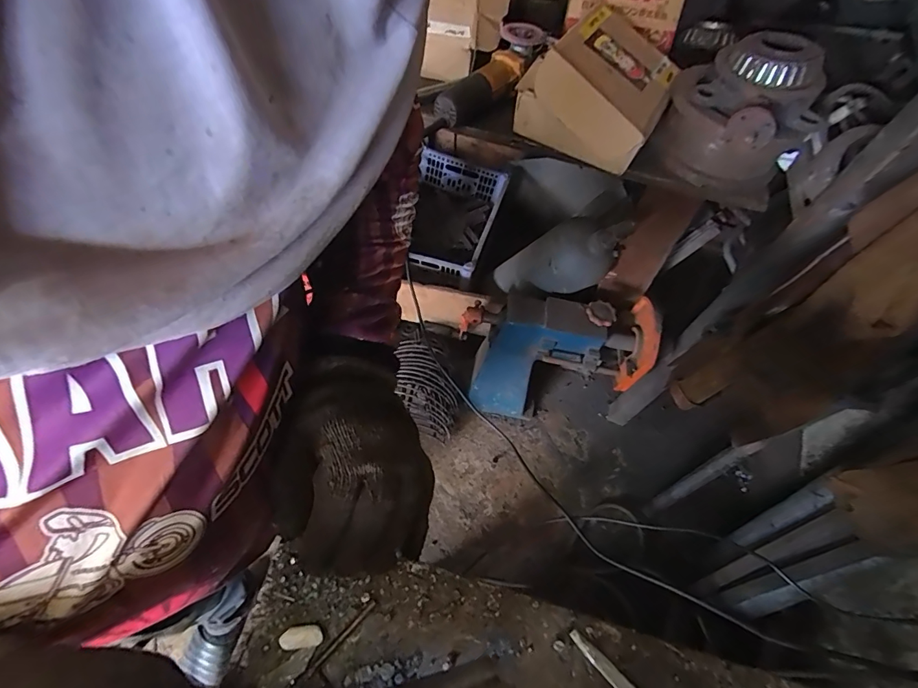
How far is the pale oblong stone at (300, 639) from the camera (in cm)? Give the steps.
Edge pixels: (277, 641), (323, 634)
Actual span ≈ 2.8 cm
Apparent span = √((323 − 277)² + (641 − 634)²) = 47 px
Focal length ≈ 440 px
Depth = focal length × actual span / apparent span = 440 × 2.8 / 47 = 26.2 cm
